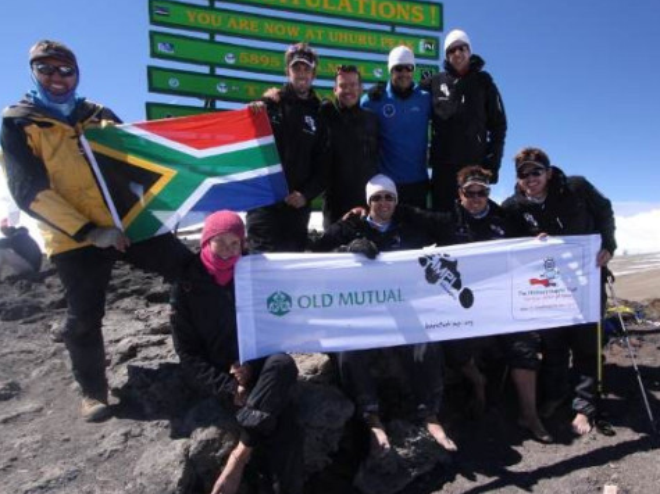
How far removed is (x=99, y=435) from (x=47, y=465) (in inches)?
18.6

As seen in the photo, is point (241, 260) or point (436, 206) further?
point (436, 206)

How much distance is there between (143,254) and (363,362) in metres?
2.41

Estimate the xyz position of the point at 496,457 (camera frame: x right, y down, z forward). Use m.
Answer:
(1.78, 2.24, 4.90)

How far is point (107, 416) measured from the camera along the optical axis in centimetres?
502

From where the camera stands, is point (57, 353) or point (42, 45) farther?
point (57, 353)

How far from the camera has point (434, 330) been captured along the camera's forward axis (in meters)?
4.99

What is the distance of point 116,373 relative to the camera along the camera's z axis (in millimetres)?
5595

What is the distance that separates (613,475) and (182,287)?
454 cm

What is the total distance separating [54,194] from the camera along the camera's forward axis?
461 centimetres

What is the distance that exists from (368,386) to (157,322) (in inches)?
131

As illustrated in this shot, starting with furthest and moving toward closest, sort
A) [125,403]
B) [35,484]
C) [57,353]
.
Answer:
1. [57,353]
2. [125,403]
3. [35,484]

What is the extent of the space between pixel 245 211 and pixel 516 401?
4064mm

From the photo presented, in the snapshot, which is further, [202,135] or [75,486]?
[202,135]

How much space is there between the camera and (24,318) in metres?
8.41

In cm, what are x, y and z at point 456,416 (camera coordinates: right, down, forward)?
(152, 203, 558)

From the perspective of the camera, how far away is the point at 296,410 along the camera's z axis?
172 inches

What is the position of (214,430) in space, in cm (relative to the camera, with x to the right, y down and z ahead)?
(-103, 168, 449)

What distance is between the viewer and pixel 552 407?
5.53 meters

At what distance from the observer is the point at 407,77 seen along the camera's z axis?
6.22 meters

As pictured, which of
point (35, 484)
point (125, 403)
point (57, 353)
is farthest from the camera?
point (57, 353)

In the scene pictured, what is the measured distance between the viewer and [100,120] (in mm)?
5345

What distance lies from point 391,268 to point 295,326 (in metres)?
1.15
